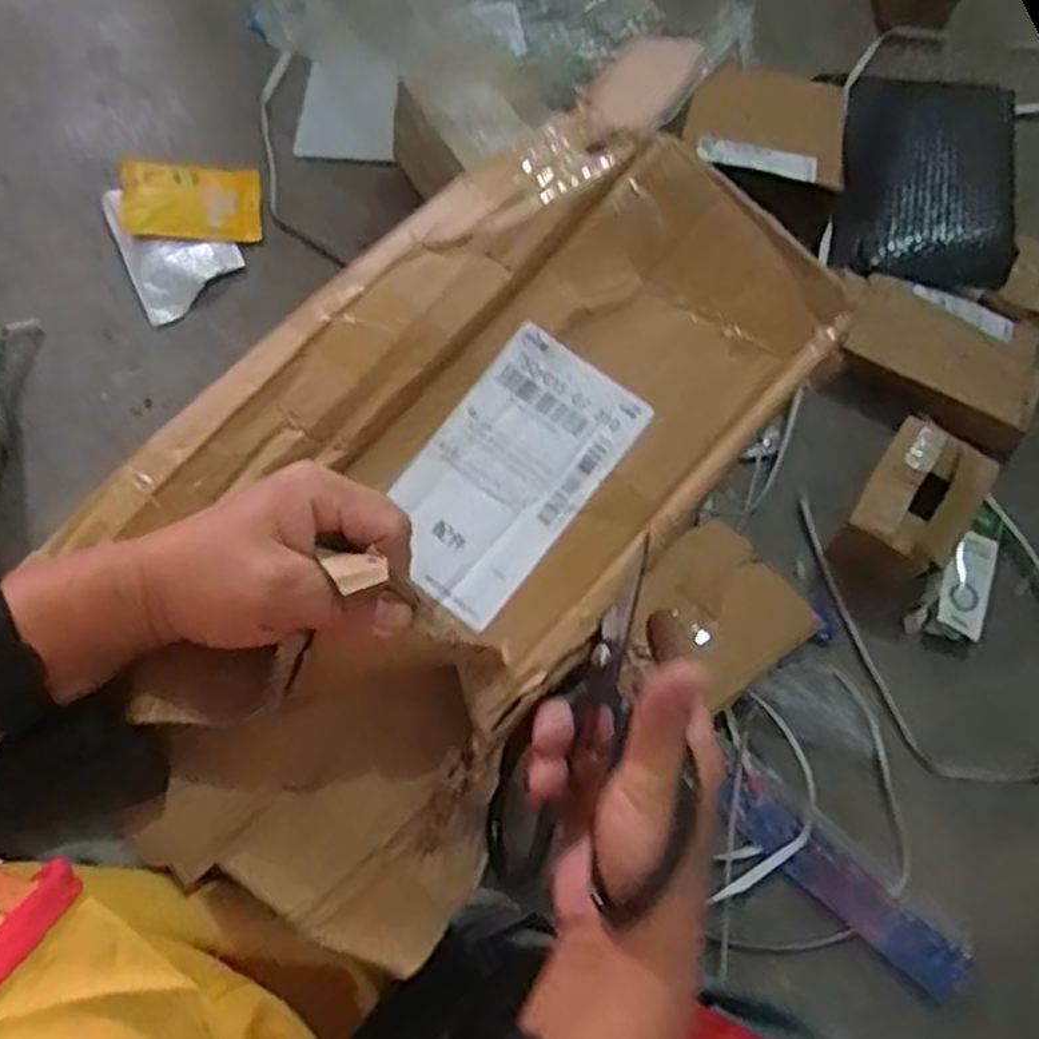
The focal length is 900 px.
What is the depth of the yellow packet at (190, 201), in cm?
104.9
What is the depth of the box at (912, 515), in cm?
87.6
